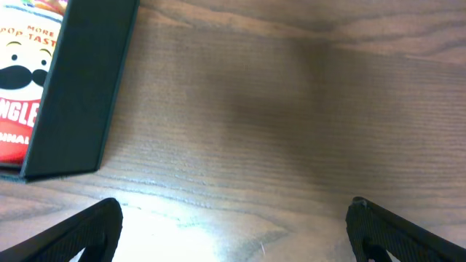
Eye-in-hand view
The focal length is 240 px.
I want to point straight at the box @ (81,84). In my camera view, up or down? Reply in plain English. Answer: In the wrist camera image, pointing straight at the box requires the gripper to move up.
How much further along its pointing direction must the tool tip go to reach the level of the box? Reply in plain English. Answer: Only counting the approach direction, the box is forward of the fingertip plane by 0.096 meters.
Identify whether the box is left or right of the gripper in the image. Reply in plain English. Answer: Compared with the jaws, the box is off to the left.
